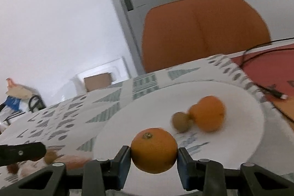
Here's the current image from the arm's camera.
Q: How wide should I open the fingers to get around the kiwi at pixel (181, 122)? Answer in millimetres.
A: approximately 26 mm
Q: Compute the depth of the kiwi at pixel (181, 122) in camera coordinates. Answer in millimetres.
A: approximately 256 mm
Q: Compare the plate at pixel (237, 96) with the orange at pixel (154, 150): which one is closer to the camera?
A: the orange
